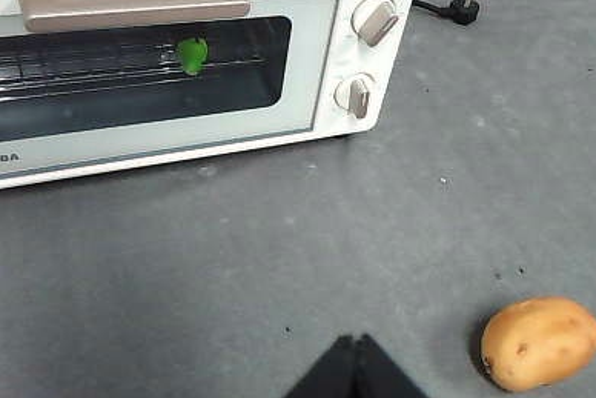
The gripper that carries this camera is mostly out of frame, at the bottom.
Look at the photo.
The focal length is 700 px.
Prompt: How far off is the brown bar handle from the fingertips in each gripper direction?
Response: That's 135 millimetres left, 42 millimetres up and 328 millimetres forward.

